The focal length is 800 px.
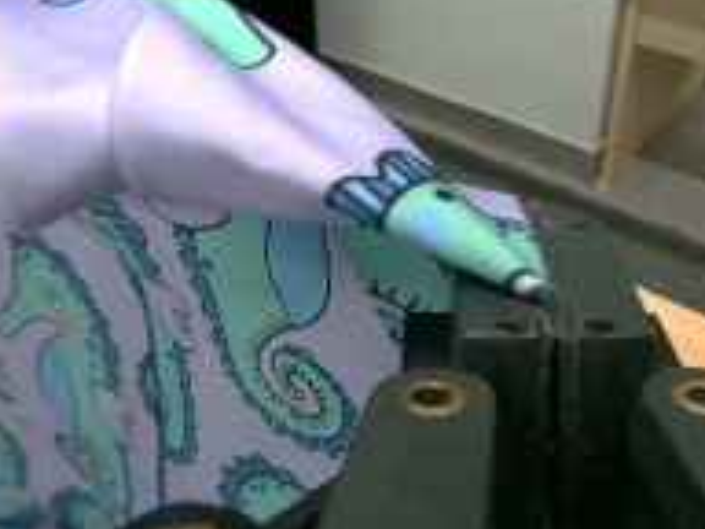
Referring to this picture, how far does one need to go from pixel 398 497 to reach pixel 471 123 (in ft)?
5.743

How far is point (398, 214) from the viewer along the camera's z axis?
9.5cm

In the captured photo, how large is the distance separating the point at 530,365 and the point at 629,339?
0.010m

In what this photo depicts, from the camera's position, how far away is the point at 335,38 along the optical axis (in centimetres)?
189.6

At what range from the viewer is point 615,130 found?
155.1 cm

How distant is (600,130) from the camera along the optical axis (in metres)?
1.565

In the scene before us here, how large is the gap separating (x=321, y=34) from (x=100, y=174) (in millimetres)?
1872

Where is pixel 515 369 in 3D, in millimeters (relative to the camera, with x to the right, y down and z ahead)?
(17, 11, 81)

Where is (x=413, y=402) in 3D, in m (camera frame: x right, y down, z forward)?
(0.006, 0.012, 0.072)

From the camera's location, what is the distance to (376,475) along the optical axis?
0.204ft

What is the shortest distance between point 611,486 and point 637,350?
1.4 cm

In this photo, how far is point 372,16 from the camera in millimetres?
1782

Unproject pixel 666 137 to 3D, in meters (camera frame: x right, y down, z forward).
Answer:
(0.724, -0.291, 1.755)

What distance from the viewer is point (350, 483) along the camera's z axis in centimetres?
6.1

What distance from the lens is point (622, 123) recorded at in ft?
5.092

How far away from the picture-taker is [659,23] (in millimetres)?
1388

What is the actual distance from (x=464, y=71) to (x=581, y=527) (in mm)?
1693
